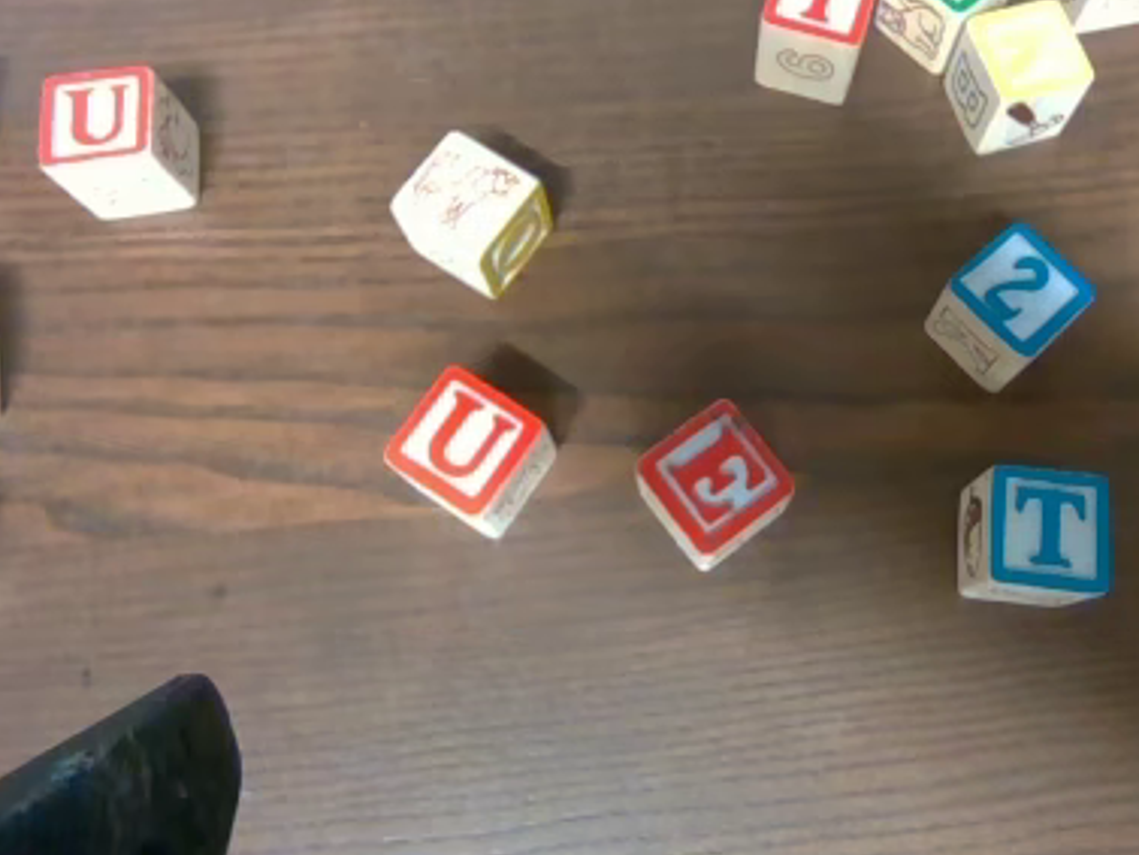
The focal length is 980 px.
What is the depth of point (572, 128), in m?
0.308
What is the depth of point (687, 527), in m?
0.239
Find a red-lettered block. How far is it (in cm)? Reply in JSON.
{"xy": [717, 487], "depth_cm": 24.3}
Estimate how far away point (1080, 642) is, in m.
0.264
